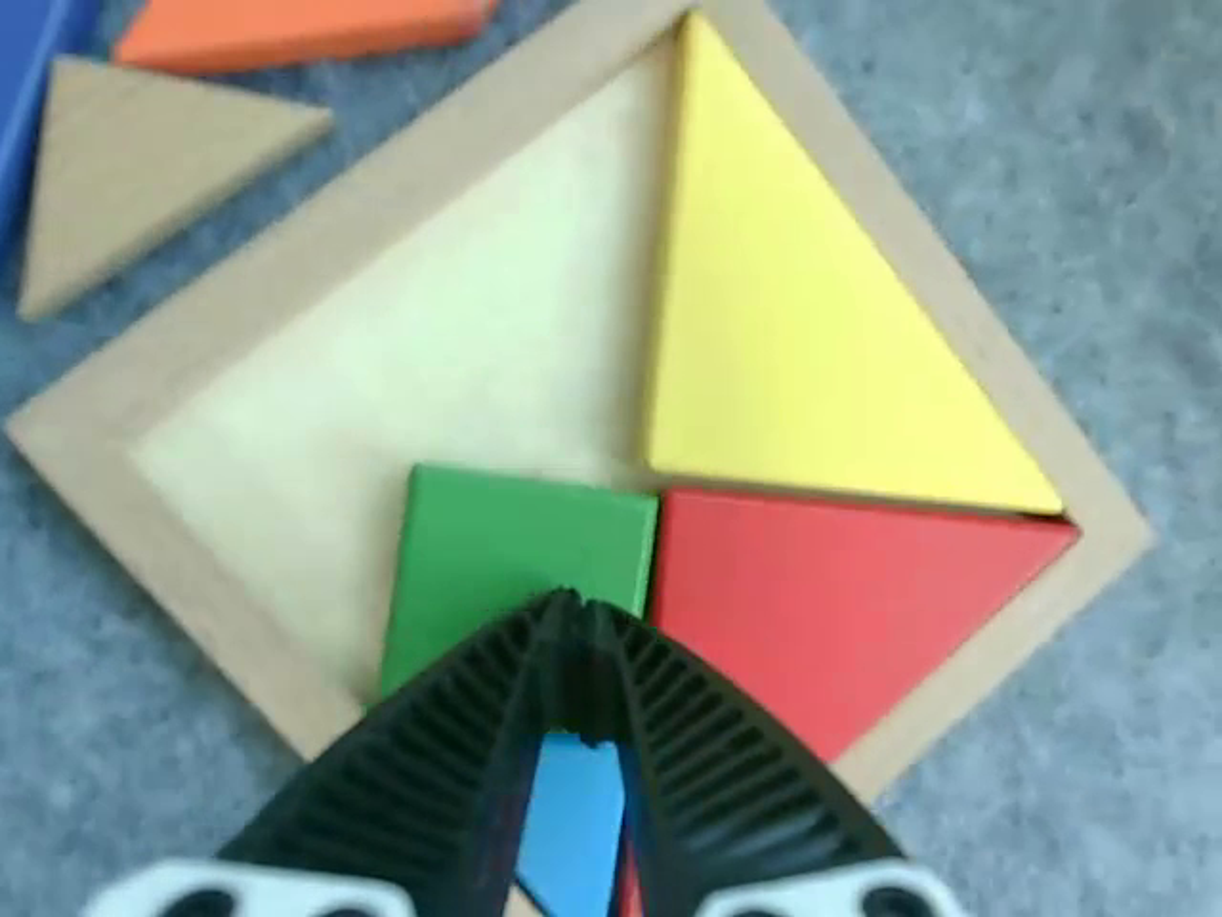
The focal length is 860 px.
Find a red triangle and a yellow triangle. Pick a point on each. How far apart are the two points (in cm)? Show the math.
Red triangle: pixel (841, 595), depth ≈ 12.9 cm
Yellow triangle: pixel (802, 365), depth ≈ 12.8 cm
Gap across the image ≈ 3.5 cm
Depth gap = 12.9 - 12.8 = 0.1 cm
Total distance = √(gap across the image² + depth gap²) = √(3.5² + 0.1²) = 3.5 cm
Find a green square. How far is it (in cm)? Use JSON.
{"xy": [518, 554], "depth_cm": 12.0}
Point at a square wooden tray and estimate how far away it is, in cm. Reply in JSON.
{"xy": [134, 518], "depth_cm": 11.1}
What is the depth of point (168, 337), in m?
0.11
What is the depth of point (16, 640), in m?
0.12
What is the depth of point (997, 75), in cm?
14.2
